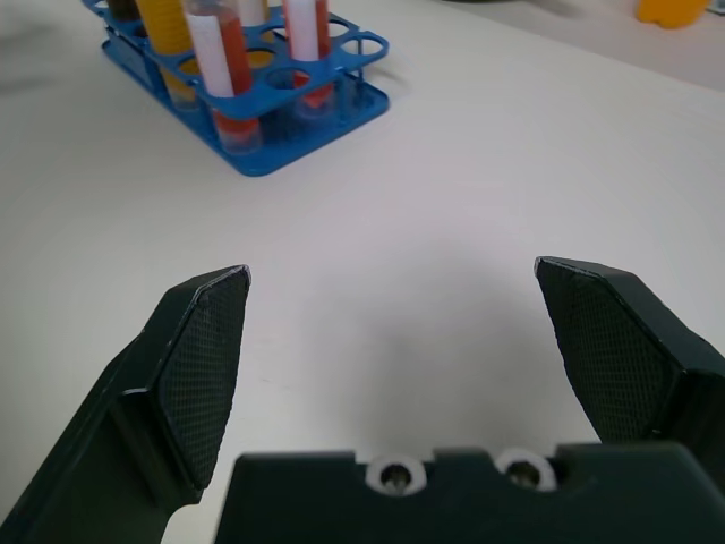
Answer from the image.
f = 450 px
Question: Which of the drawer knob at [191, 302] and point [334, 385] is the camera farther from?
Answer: Not in frame

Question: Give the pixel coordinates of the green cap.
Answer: No green cap in this image

Question: Kindly provide the distance between point [453, 353] and point [274, 169]. (Unit: centimeters) Number only.
Answer: 16.2

